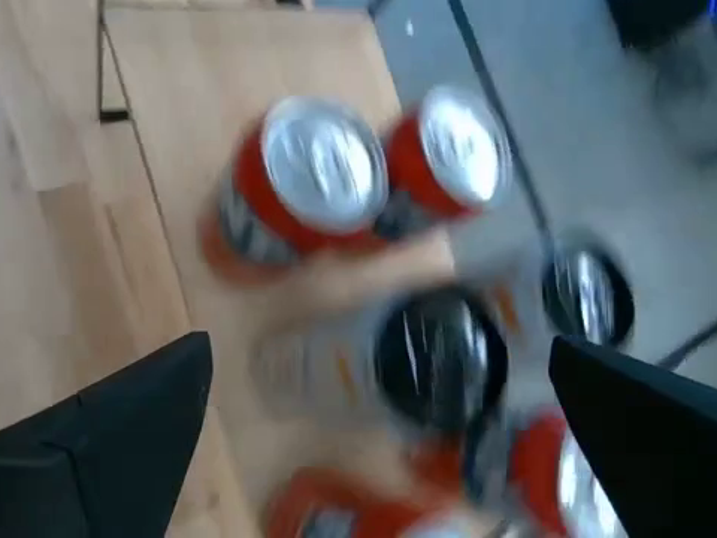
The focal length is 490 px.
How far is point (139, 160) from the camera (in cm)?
42.6
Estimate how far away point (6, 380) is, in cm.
35.2
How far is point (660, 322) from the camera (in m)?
2.117
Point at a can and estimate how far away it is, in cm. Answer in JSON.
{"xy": [450, 159], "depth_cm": 22.7}
